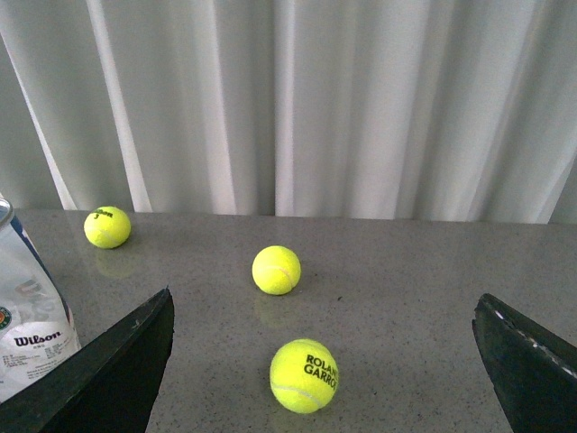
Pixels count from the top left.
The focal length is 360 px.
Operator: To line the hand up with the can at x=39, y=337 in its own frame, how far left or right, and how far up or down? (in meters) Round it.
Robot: 0.21 m to the left, 0.15 m down
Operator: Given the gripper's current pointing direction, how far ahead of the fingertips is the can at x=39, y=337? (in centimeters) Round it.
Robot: 12 cm
